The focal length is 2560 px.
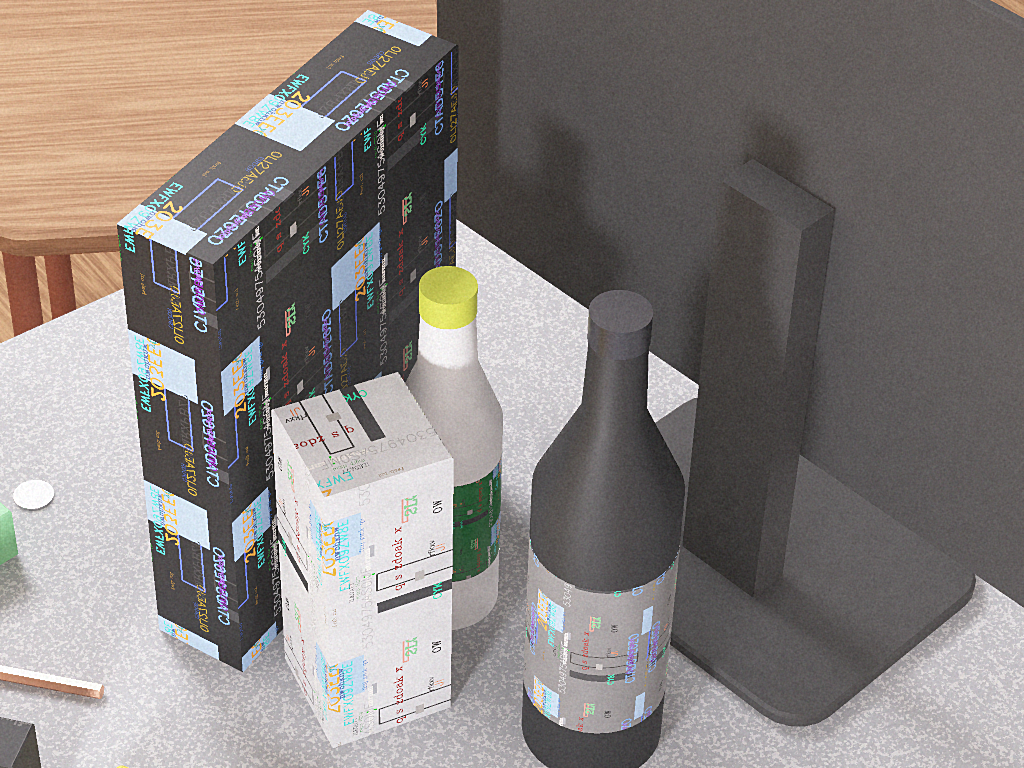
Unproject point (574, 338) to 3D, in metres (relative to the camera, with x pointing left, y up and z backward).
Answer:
(-0.040, 0.029, -1.621)

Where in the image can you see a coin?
[33, 495]

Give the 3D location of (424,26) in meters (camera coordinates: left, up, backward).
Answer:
(0.085, 0.348, -2.491)

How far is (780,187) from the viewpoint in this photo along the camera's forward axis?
1.29 metres

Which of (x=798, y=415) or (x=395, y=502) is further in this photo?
(x=798, y=415)

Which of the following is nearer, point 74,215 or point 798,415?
point 798,415

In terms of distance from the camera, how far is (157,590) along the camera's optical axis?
4.629ft

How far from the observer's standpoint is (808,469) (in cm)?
152.7

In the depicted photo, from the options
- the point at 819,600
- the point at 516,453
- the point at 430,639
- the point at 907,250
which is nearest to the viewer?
the point at 907,250

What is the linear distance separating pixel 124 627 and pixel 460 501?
8.42 inches

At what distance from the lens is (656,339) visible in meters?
1.45

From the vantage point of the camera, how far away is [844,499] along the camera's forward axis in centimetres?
150.9

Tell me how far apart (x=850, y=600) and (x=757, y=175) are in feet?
0.93

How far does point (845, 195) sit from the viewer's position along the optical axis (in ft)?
4.17

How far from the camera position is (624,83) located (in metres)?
1.36

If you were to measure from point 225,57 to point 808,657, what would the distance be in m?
1.21

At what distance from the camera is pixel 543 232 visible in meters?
1.48

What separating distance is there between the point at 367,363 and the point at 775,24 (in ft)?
1.00
